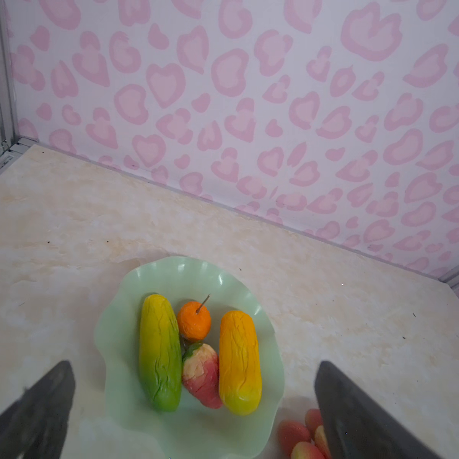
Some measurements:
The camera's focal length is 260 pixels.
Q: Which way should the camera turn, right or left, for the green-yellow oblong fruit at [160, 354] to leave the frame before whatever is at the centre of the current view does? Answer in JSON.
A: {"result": "right"}
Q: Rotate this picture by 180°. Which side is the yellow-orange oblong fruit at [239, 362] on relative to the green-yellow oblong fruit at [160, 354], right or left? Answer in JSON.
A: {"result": "left"}
